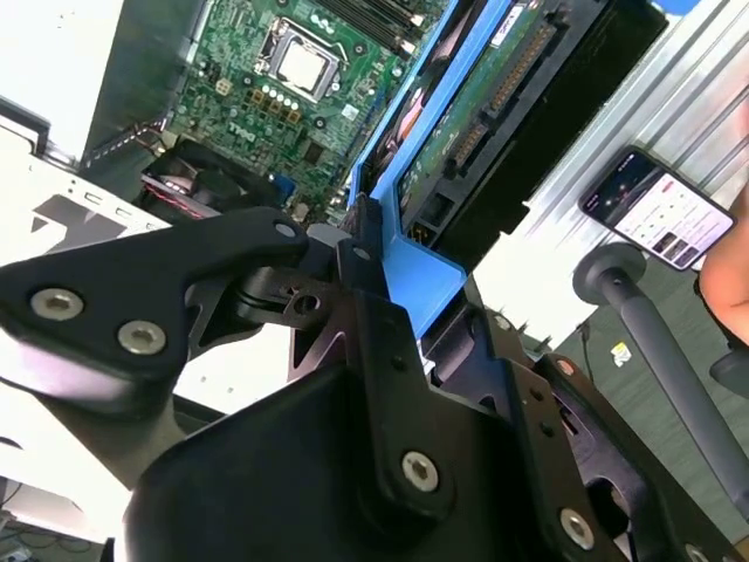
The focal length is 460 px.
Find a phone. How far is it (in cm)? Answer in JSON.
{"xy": [640, 199], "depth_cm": 47.6}
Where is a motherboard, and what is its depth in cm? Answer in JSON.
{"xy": [293, 81], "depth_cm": 41.4}
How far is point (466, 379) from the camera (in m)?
0.116
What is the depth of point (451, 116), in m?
0.139
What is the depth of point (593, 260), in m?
0.524
